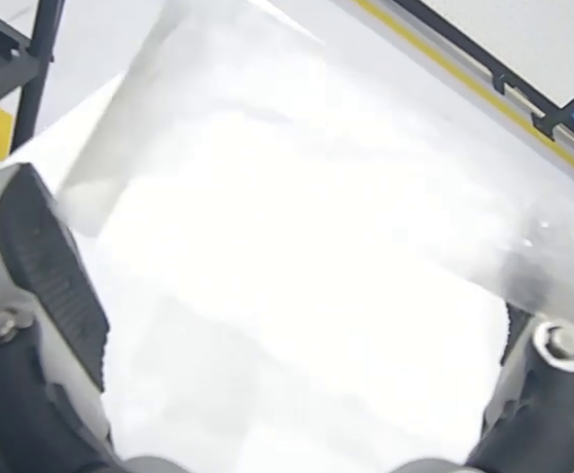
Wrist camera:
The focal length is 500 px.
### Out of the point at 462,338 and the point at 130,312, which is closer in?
the point at 130,312

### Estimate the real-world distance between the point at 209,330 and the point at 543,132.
2629 mm

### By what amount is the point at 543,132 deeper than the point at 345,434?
2190 mm

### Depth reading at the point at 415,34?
2209 mm

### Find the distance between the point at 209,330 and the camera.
222 mm

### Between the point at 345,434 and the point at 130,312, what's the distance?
109 mm

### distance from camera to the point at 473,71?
2348 mm

